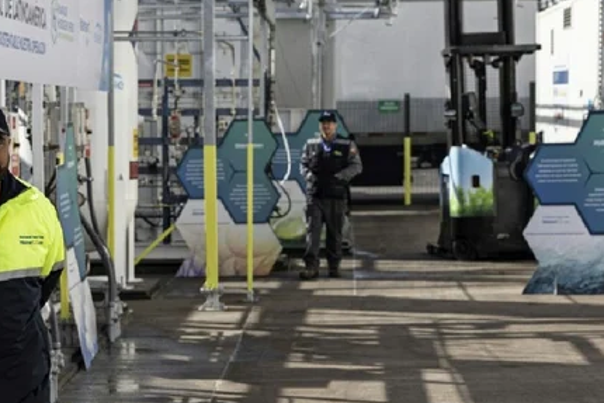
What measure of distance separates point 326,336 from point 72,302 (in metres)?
3.30

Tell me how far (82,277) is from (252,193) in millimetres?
5331

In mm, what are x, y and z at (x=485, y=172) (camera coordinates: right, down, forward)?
(2145, -345, 19744)

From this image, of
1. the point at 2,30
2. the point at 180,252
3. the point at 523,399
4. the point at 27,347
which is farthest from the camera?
the point at 180,252

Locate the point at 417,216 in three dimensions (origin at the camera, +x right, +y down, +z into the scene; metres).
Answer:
(1.98, 0.26, 28.87)

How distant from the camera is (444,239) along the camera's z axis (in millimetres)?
21164

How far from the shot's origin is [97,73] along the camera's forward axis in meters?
13.0

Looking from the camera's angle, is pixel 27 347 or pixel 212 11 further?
pixel 212 11

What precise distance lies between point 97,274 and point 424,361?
6340 mm

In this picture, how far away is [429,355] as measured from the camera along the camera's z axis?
1300 cm

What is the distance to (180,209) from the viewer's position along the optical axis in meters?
19.4

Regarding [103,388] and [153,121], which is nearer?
[103,388]

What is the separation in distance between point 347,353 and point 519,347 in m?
1.37

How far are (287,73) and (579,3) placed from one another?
423 inches

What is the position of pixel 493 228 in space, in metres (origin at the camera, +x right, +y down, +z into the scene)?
(2.31, 0.32, 20.29)

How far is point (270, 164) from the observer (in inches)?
737

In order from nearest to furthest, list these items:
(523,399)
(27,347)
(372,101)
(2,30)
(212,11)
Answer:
(27,347) < (2,30) < (523,399) < (212,11) < (372,101)

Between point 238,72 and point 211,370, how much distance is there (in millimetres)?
13515

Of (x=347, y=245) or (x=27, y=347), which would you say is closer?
(x=27, y=347)

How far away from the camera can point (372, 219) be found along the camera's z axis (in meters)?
28.2

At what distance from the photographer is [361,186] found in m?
33.1

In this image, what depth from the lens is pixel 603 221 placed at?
1647 centimetres

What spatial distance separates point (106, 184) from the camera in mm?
15727
